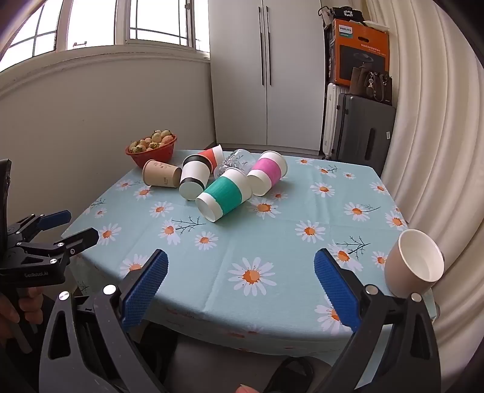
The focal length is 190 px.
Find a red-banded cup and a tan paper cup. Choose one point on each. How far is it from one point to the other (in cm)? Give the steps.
Red-banded cup: at (212, 156), depth ≈ 45.4 cm
Tan paper cup: at (162, 177), depth ≈ 41.7 cm
Offset in the image plane ≈ 12.8 cm
Depth offset = 45.4 − 41.7 = 3.7 cm
Distance = √(offset in the image plane² + depth offset²) = √(12.8² + 3.7²) = 13.3 cm
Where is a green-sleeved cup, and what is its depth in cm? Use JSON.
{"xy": [225, 195], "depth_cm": 32.2}
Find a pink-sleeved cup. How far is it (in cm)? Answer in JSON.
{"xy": [268, 172], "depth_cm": 37.8}
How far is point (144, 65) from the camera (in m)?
0.719
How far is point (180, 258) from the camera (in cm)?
27.4
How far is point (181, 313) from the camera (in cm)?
21.5
